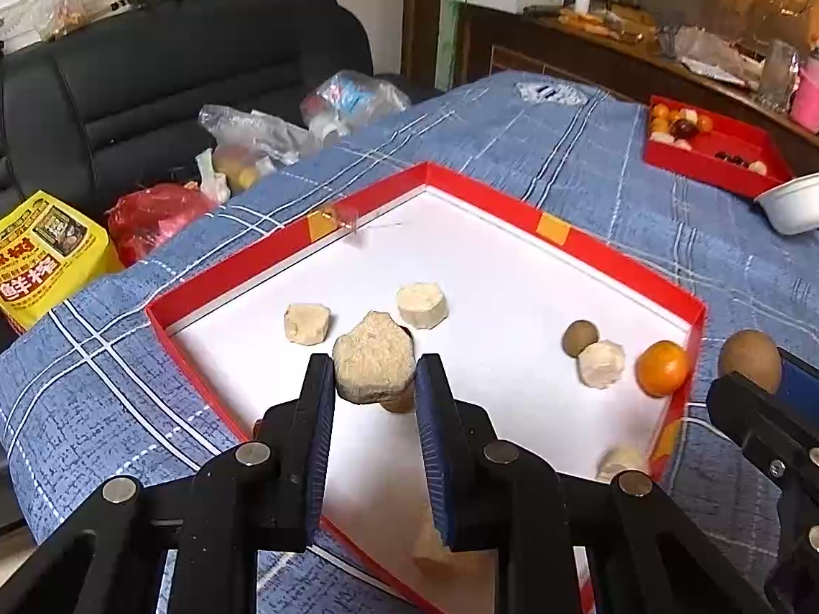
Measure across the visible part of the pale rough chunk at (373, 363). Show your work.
Actual span ~ 2.7 cm
Edge pixels: (370, 404), (378, 311)
Apparent span = sqrt((378 - 370)**2 + (404 - 311)**2) = 93 px
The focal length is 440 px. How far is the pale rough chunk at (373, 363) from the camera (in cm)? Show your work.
Depth = focal length * actual span / apparent span = 440 * 2.7 / 93 = 12.8 cm
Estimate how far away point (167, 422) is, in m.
0.198
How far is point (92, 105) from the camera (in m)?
0.844
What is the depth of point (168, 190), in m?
0.744
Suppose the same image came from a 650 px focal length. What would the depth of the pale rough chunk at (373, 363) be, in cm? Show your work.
Depth = focal length * actual span / apparent span = 650 * 2.7 / 93 = 18.9 cm
